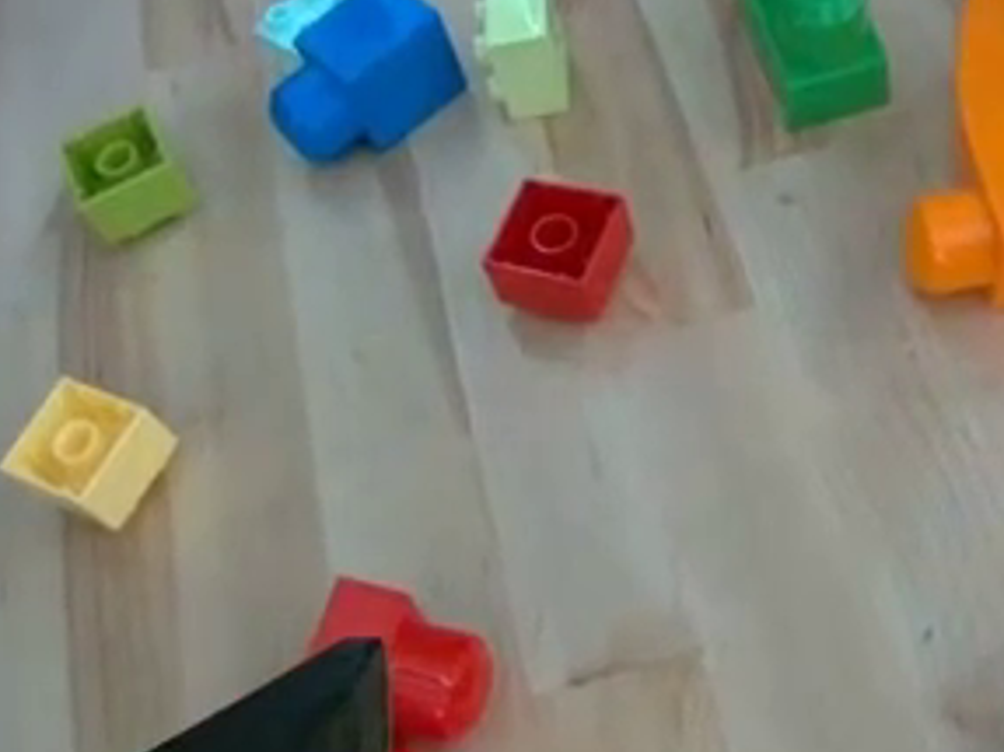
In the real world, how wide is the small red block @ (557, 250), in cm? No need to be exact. roughly 4 cm
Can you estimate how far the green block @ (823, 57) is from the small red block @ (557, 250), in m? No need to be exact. roughly 0.10 m
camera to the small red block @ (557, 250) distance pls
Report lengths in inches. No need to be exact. roughly 12 in
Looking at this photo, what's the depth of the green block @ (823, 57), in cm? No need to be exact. roughly 33 cm
